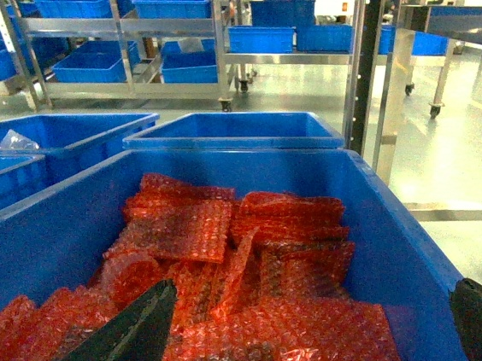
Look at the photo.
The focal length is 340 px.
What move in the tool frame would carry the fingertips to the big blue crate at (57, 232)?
Left 0.232 m, then down 0.117 m, then forward 0.201 m.
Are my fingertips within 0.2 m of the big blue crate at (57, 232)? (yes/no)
No.
